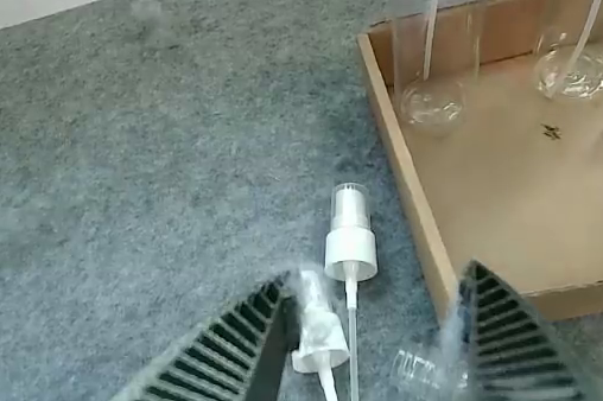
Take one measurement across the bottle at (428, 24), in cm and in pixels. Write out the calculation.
Actual span ≈ 3.9 cm
Edge pixels: (392, 23), (480, 27)
Apparent span = √((480 − 392)² + (27 − 23)²) = 88 px
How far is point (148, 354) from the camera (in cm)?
23.5
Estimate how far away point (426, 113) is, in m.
0.283
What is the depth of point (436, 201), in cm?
25.5
